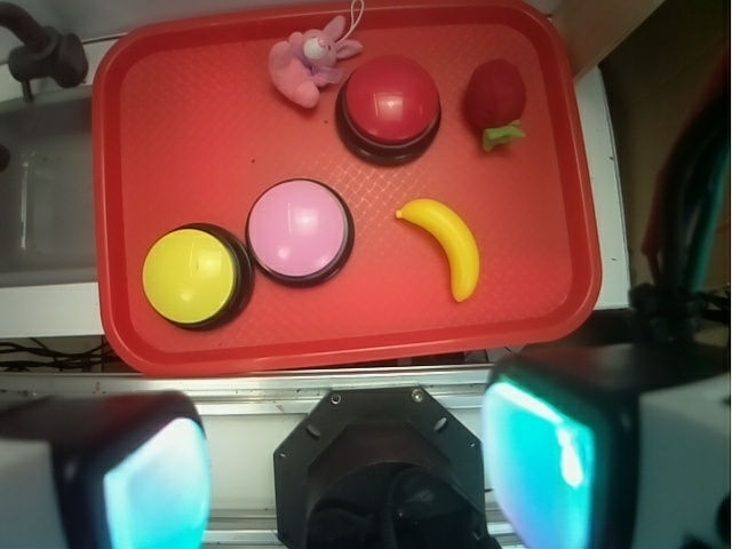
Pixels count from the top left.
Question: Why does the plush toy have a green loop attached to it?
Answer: The loop on the plush toy is white, not green.

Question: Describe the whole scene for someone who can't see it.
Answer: A red tray seen from above holds three round push buttons in yellow, pink and red, along with a toy banana, a pink plush animal and a red toy with a green end. There is a grey sink with a dark tap to the left of the tray. Dark gripper parts with a blue-green glow are at the bottom of the view.

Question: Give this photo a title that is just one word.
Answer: Assortment

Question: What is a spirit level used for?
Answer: It is used to check whether a surface is perfectly horizontal or vertical.

Question: What is the depth value of the banana seen at (446, 244)? Use a full sentence.
Answer: The banana seen at (446, 244) lies at roughly 30.2cm from the camera.

